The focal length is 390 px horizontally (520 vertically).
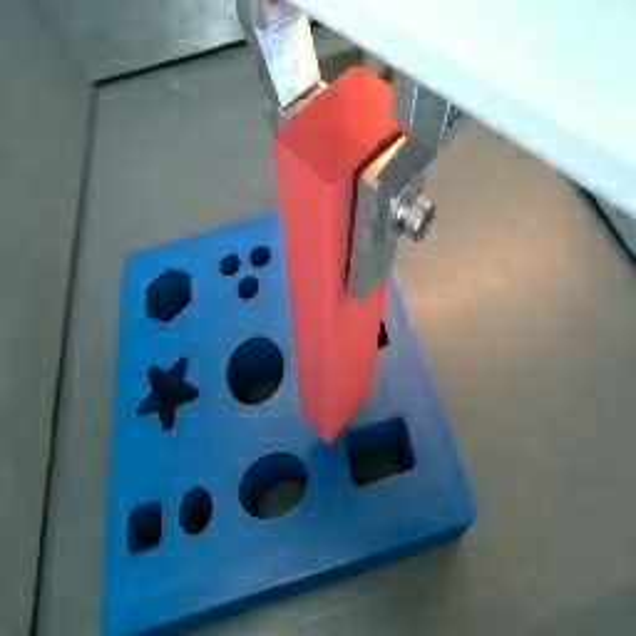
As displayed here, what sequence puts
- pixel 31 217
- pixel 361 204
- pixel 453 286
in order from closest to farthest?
pixel 361 204 < pixel 453 286 < pixel 31 217

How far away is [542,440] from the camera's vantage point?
11.79 inches

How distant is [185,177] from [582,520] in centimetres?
46.0

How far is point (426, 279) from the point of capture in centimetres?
37.3

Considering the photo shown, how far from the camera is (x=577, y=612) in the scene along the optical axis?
0.824ft

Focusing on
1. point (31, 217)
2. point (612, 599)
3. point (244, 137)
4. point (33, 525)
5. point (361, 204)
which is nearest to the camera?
point (361, 204)

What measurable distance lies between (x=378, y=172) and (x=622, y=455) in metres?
0.296

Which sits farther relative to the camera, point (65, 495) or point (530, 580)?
point (65, 495)

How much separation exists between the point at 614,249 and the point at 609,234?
14 mm

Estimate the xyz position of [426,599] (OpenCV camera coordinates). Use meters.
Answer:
(0.078, 0.142, 0.261)

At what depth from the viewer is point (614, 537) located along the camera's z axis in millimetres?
267

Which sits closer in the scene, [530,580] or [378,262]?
[378,262]

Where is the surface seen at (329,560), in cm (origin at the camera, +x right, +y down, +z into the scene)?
(1.1, 10.7, 23.1)

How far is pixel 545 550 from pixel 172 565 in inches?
9.83

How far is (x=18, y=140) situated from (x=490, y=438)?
1.722ft

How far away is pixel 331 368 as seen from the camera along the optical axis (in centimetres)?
18.3

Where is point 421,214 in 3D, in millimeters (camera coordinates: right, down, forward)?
(33, -24, 115)

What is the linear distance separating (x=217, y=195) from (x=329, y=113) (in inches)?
13.56

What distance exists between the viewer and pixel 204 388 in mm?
286

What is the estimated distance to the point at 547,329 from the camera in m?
0.340

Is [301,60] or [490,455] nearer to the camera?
[301,60]

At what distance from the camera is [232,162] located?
0.472 metres

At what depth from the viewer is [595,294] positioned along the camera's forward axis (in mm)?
351
